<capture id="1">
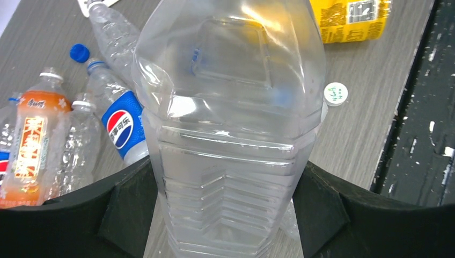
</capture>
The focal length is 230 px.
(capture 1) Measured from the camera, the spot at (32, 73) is 0.42 m away.
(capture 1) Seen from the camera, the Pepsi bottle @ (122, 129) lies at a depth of 0.31 m.
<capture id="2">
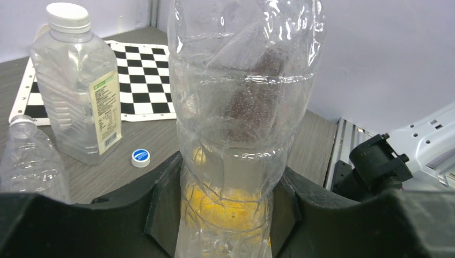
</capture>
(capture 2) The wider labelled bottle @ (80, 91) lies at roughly 0.28 m from the camera.
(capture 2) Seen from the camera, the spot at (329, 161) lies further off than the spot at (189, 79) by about 0.48 m.
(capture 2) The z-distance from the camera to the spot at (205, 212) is 0.10 m.
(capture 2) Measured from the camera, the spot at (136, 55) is 0.64 m away.
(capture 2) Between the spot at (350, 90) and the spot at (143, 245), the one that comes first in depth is the spot at (143, 245).
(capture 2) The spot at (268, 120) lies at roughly 0.08 m from the camera.
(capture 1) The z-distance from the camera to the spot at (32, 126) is 0.33 m.
